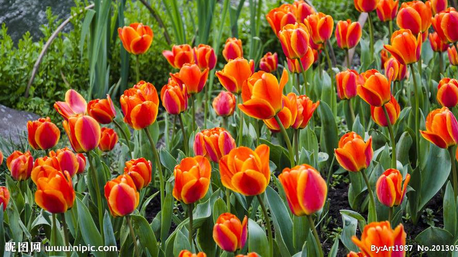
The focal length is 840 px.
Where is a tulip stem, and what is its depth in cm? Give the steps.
Location: (157, 165)
Edges: (146, 127), (162, 205)
Apparent size = √((162 - 146)² + (205 - 127)²) = 80 px
Actual size ≈ 12.7 cm
Distance = focal length × actual size / apparent size = 840 × 12.7 / 80 = 133.3 cm
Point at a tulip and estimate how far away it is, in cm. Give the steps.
Location: (246, 170)
Edges: (221, 181), (268, 160)
Apparent size = √((268 - 221)² + (181 - 160)²) = 51 px
Actual size ≈ 6.3 cm
Distance = focal length × actual size / apparent size = 840 × 6.3 / 51 = 103.8 cm
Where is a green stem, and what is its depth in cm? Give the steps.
Location: (286, 140)
Edges: (277, 115), (294, 165)
Apparent size = √((294 - 277)² + (165 - 115)²) = 53 px
Actual size ≈ 7.4 cm
Distance = focal length × actual size / apparent size = 840 × 7.4 / 53 = 117.3 cm
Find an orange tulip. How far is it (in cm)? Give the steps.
Location: (303, 189)
Edges: (293, 167), (314, 212)
Apparent size = √((314 - 293)² + (212 - 167)²) = 50 px
Actual size ≈ 6.0 cm
Distance = focal length × actual size / apparent size = 840 × 6.0 / 50 = 100.8 cm
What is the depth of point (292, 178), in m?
1.00
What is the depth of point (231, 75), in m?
1.28
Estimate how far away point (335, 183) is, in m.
1.62
